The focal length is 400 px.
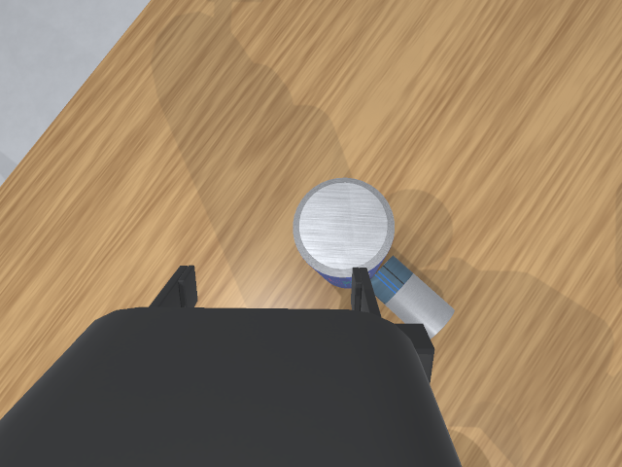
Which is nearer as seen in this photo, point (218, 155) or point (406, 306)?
point (406, 306)

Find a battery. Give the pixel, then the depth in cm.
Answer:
[410, 297], 29.0 cm

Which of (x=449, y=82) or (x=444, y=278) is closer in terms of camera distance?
(x=444, y=278)

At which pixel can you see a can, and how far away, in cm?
(343,229), 20.2 cm

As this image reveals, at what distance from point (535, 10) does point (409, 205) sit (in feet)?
0.70

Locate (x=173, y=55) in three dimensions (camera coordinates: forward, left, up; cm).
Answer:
(38.7, 13.4, 17.3)

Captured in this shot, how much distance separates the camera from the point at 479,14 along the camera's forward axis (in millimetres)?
360

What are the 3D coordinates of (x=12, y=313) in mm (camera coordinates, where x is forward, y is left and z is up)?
(357, 269, -72)

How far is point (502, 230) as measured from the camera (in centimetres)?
32.4

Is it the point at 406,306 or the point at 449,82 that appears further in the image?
the point at 449,82

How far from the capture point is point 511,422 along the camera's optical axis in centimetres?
29.8

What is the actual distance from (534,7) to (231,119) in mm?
290

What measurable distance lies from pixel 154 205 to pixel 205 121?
92 millimetres

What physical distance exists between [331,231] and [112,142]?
0.915ft

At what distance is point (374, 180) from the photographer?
343mm

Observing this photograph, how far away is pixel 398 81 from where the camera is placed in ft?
1.17

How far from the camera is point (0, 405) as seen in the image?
343mm

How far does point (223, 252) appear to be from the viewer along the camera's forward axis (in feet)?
1.14

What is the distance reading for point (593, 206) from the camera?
1.048ft
